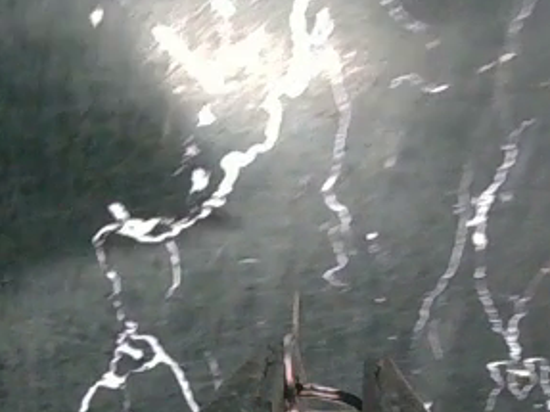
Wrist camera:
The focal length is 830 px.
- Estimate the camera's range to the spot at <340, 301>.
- Looks like 201mm.
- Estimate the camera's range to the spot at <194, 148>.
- Looks like 170mm.
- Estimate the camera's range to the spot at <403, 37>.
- Looks like 176mm.
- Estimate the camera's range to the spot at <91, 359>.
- Looks like 184mm.
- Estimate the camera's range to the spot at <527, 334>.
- Looks like 230mm.
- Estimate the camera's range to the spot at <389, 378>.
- Looks like 125mm.
